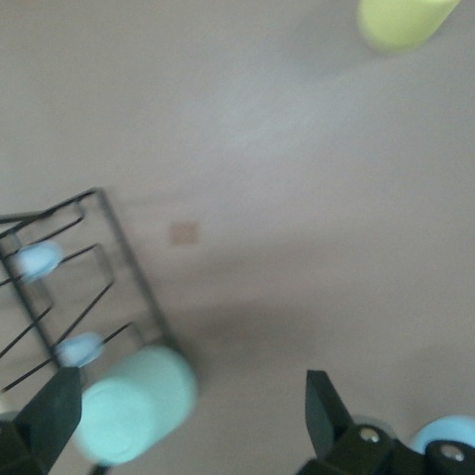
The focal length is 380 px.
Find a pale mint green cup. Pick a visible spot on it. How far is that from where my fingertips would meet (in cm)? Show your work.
Where the fingertips would meet: pixel (196, 378), depth ≈ 16.4 cm
Pale mint green cup: pixel (145, 396), depth ≈ 32.6 cm
Forward = object depth − fingertip depth = 32.6 − 16.4 = 16.2 cm
Right of the fingertips ≈ -5.4 cm
Down from the fingertips ≈ 7.5 cm
Straight-line distance = √(forward² + right² + down²) = √(16.2² + (-5.4)² + 7.5²) = 18.7 cm
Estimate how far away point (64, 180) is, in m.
0.394
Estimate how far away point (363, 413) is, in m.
0.403
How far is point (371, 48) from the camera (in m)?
0.355
